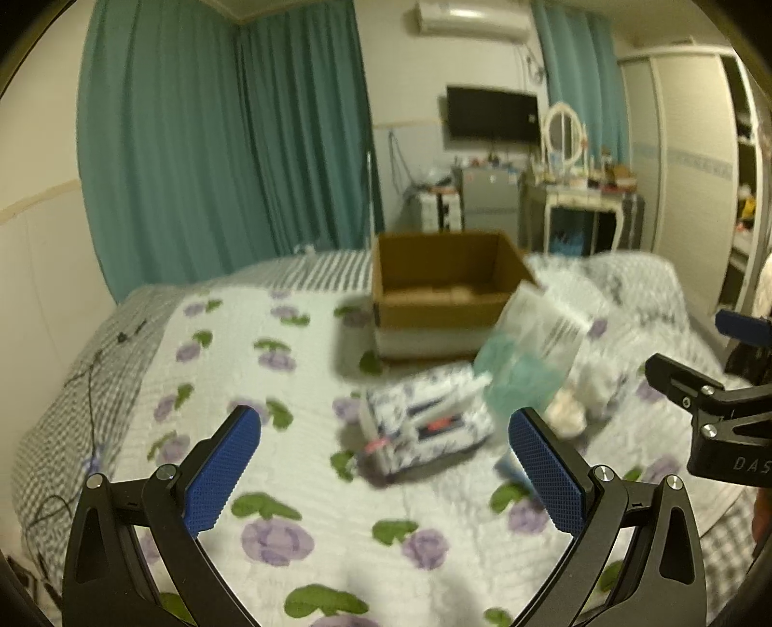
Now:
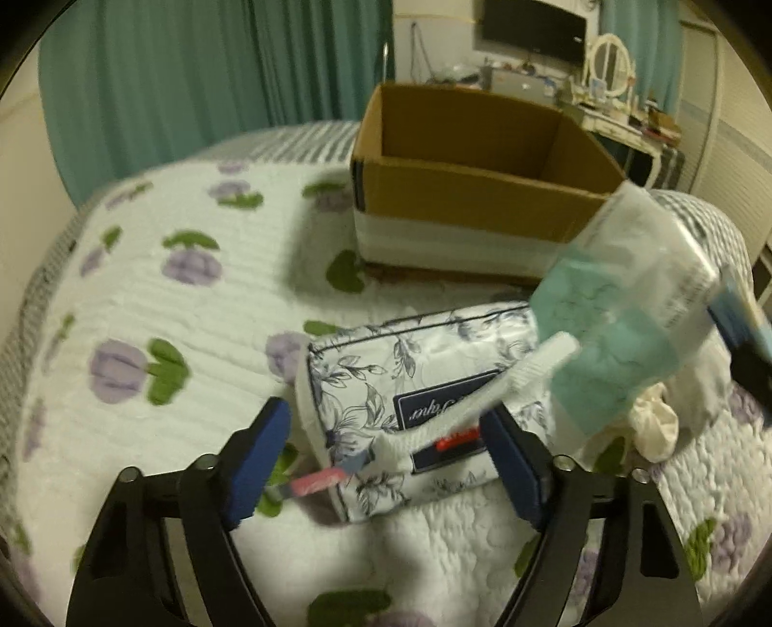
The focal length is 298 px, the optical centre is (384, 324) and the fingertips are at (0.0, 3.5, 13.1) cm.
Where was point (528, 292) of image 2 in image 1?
[473, 358]
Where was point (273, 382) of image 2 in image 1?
[339, 422]
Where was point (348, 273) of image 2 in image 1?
[371, 364]
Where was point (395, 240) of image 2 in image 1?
[398, 342]
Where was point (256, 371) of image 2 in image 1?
[329, 417]
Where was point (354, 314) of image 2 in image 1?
[377, 386]
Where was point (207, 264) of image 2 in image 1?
[286, 360]
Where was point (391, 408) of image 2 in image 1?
[405, 413]
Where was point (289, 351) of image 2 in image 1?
[346, 406]
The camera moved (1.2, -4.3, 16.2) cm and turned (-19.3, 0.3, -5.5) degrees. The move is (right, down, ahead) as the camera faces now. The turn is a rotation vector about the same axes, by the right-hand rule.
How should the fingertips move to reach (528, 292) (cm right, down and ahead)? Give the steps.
In image 1: (473, 358)
Lens distortion: too large to triangulate
Estimated depth ≈ 23.8 cm
Right of the camera ≈ 12.5 cm
Down from the camera ≈ -2.8 cm
From the fingertips = (right, down, depth) − fingertips = (12.5, -2.8, 23.8) − (0.0, 3.5, 13.1) = (12.5, -6.3, 10.7) cm
Would closing now pinch that exact spot? no
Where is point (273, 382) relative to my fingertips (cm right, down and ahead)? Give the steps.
In image 1: (339, 422)
Lens distortion: small
Without the rotation = (339, 422) rotated by (19.3, -0.3, 5.5) degrees = (336, 314)
Disparity in y = 314 − 382 = -68 px
Pixels from centre = 314 − 324 = -10 px
Depth = (focal length × move down − pixels from centre × move ahead) / disparity = (298 × (-4.3) − (-10) × 16.2) / (-68) = (-1281.4 − (-162)) / (-68) = -1119.4 / (-68) = 16.5 cm
Right of the camera ≈ -6.5 cm
Down from the camera ≈ 3.4 cm
From the fingertips = (right, down, depth) − fingertips = (-6.5, 3.4, 16.5) − (0.0, 3.5, 13.1) = (-6.5, -0.1, 3.4) cm
Would closing now pinch that exact spot? no
